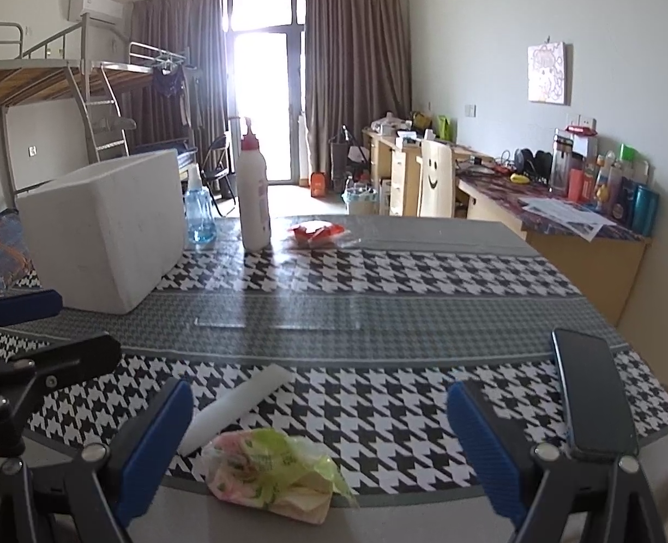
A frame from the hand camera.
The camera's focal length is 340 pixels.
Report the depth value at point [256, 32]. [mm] 3106 mm
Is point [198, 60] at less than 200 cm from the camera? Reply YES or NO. NO
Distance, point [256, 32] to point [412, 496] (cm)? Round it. 426 cm
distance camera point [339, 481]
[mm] 150 mm
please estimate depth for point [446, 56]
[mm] 2220 mm
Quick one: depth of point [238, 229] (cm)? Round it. 56 cm
